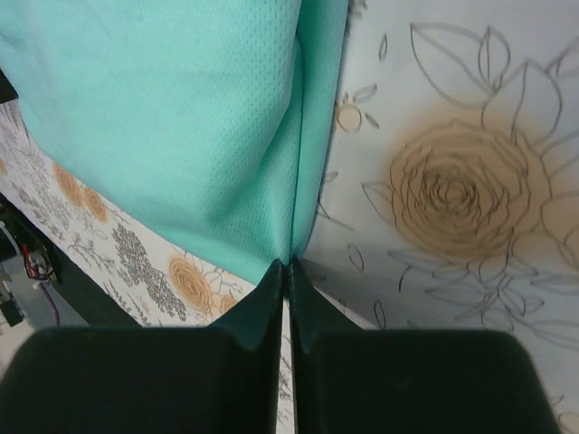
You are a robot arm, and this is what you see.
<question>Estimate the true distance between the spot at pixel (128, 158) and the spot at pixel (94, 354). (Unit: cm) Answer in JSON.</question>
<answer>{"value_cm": 14.8}</answer>
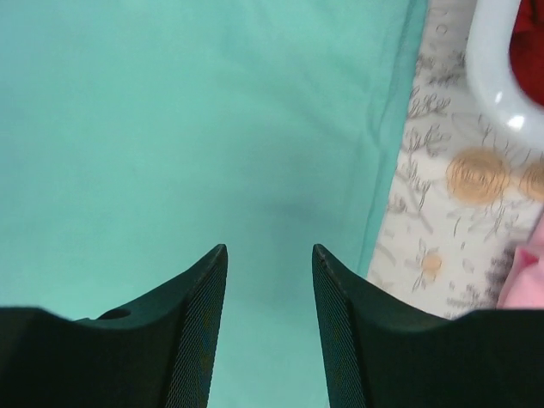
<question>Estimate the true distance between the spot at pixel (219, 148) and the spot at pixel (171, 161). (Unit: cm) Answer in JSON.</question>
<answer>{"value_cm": 4.0}</answer>
